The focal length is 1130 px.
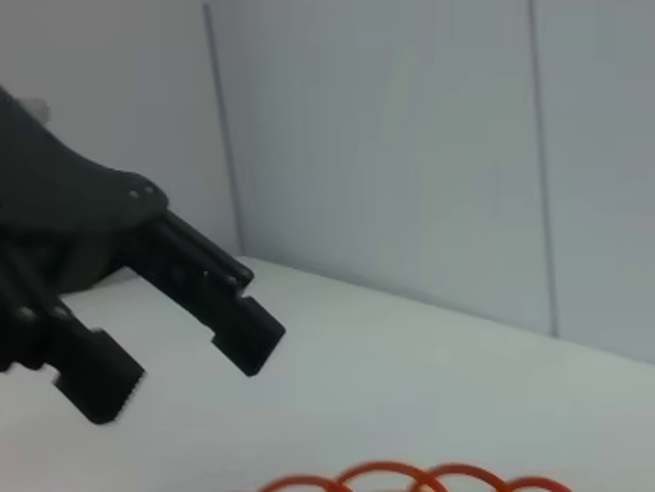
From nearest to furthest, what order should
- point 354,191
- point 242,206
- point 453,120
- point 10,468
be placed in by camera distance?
1. point 10,468
2. point 453,120
3. point 354,191
4. point 242,206

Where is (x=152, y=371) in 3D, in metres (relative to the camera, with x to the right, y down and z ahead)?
(-0.111, 0.080, 0.730)

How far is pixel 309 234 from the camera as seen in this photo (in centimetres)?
91.4

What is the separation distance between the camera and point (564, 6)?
2.005 ft

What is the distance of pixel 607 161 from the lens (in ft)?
2.02

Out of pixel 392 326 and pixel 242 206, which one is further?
pixel 242 206

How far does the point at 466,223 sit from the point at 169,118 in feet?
1.11

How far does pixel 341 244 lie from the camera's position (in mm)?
877

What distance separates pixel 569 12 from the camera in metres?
0.61

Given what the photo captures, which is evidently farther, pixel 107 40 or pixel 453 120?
pixel 107 40

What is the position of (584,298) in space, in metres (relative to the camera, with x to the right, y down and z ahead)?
(0.152, 0.031, 0.662)

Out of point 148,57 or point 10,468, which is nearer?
point 10,468

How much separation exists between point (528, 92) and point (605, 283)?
0.12 meters

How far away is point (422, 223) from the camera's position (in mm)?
780

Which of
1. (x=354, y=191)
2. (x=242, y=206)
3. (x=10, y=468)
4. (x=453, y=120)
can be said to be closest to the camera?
(x=10, y=468)

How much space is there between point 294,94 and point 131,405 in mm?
304

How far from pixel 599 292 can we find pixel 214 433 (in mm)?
234

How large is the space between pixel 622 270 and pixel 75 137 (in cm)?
48.9

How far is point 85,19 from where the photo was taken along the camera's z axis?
922mm

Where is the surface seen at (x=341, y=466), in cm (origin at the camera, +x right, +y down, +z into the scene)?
(0.7, 10.8, 55.2)

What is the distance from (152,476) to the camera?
1.877 ft

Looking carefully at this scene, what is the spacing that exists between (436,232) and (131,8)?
34.4 centimetres

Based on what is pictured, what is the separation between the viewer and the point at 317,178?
883mm
